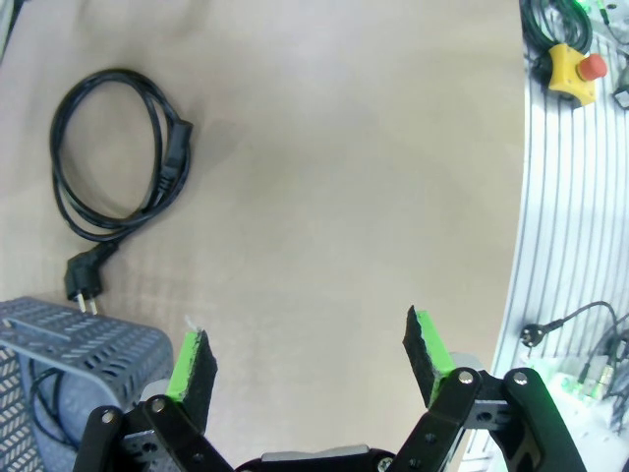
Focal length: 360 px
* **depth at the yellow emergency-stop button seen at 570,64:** 38.2 cm
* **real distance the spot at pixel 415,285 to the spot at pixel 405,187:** 8.6 cm
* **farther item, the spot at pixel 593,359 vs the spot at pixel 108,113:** the spot at pixel 593,359
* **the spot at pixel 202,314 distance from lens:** 29.9 cm
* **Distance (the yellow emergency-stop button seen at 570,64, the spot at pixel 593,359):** 46.3 cm
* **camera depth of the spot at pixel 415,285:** 30.5 cm
